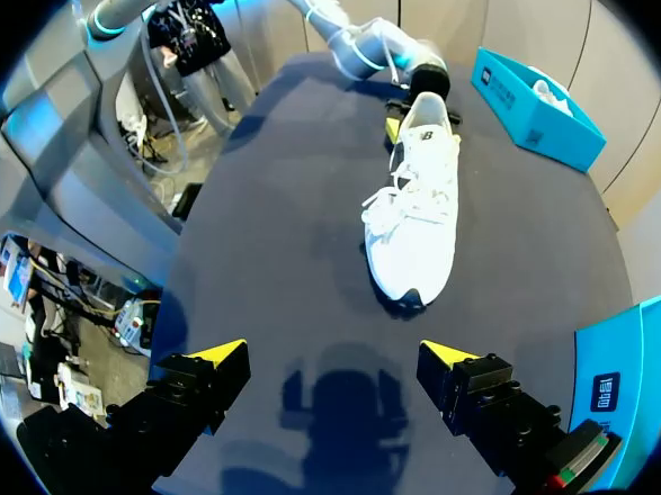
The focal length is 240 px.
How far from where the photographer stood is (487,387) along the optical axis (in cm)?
6.1

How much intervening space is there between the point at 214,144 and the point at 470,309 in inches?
82.85

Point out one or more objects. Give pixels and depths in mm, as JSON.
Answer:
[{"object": "shoe", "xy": [420, 207], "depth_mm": 218}]

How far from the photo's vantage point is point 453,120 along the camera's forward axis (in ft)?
1.09

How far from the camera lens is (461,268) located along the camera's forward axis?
0.27 m

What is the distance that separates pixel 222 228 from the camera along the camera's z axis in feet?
1.09

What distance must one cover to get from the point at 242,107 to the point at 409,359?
6.023 feet

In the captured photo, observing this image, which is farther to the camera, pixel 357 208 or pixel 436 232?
pixel 357 208

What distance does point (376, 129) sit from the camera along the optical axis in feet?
1.34

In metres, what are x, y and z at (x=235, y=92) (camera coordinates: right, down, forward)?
(-0.671, -1.106, 1.324)

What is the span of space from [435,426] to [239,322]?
0.867ft

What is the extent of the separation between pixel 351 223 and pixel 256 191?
0.16 meters

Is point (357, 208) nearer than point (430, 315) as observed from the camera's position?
No

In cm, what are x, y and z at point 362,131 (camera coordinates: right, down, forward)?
(5.8, -22.1, 40.8)

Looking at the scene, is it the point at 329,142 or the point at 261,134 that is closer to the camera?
the point at 329,142

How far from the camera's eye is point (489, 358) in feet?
0.25

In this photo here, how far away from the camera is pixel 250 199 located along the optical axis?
0.35 meters

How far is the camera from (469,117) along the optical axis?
42.7 centimetres
